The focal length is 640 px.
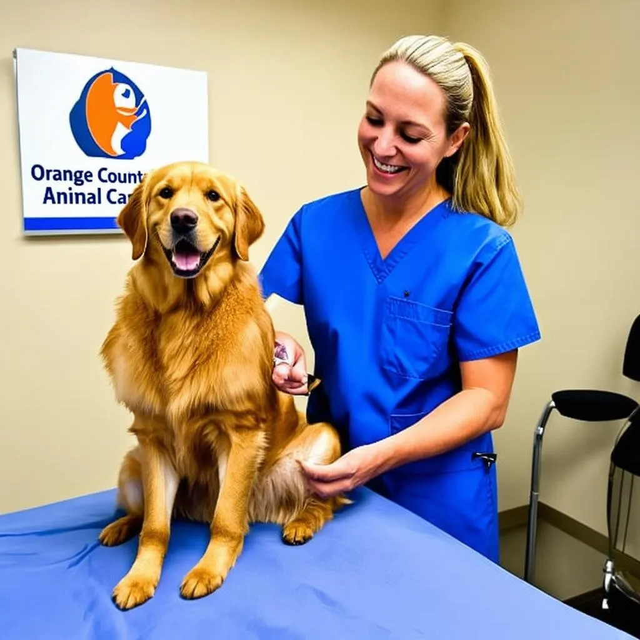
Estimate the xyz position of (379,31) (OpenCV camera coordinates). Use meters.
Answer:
(0.24, -1.18, 2.62)

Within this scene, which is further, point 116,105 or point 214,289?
point 116,105

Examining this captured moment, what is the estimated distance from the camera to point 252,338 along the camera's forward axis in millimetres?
1120

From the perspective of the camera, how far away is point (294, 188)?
99.7 inches

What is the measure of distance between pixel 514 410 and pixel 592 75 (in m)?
1.30

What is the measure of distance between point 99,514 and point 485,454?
2.59 feet

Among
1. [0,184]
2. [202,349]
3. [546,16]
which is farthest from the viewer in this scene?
[546,16]

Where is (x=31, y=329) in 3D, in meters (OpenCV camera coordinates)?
(-0.95, 0.03, 2.10)

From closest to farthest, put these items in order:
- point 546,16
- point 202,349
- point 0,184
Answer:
point 202,349, point 0,184, point 546,16

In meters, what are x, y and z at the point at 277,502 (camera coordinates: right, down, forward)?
(-0.08, 0.35, 1.22)

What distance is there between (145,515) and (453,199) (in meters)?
0.86

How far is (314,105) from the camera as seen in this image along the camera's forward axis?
251cm

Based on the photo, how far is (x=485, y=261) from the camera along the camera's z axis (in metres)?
1.24

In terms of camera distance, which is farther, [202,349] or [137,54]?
[137,54]

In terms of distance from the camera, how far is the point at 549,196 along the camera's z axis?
2.39 metres

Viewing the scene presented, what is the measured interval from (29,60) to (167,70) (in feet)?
1.42

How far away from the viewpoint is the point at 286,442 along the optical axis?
1.26 meters

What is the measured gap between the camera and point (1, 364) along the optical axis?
2064 millimetres

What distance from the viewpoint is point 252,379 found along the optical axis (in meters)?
1.10

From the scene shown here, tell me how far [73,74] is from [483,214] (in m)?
1.39

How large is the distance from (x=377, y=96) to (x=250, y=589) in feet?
2.88

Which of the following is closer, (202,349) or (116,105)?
(202,349)

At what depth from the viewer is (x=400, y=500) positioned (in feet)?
4.35
